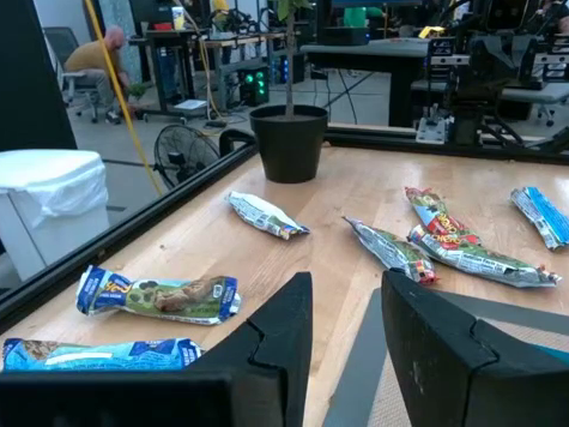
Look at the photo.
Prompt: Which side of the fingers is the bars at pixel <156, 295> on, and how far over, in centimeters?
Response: left 13.6

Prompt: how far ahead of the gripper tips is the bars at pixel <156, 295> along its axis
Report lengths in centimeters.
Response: 17.9

